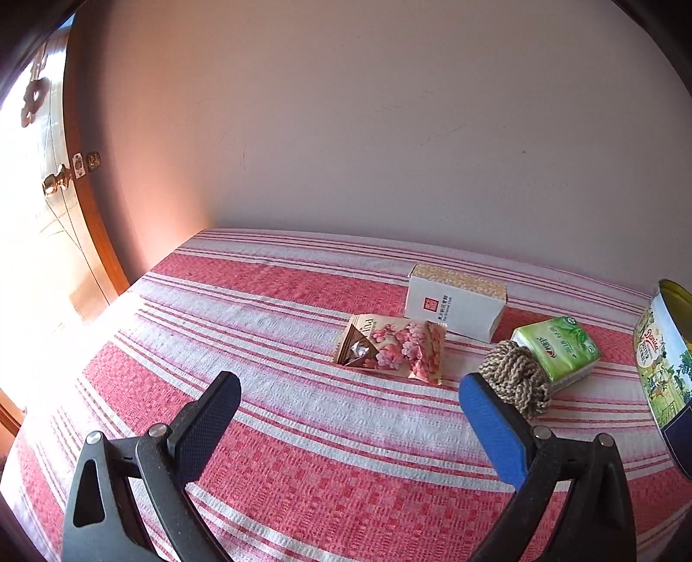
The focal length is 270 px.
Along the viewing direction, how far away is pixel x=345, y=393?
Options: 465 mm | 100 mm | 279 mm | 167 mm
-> 167 mm
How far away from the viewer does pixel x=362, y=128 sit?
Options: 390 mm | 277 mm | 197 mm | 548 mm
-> 277 mm
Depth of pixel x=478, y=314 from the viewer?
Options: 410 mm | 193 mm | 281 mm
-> 193 mm
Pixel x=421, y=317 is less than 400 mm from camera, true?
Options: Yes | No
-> Yes
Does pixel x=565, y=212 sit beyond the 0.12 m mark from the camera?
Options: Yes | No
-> Yes
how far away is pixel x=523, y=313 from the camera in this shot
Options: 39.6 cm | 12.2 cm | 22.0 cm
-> 22.0 cm
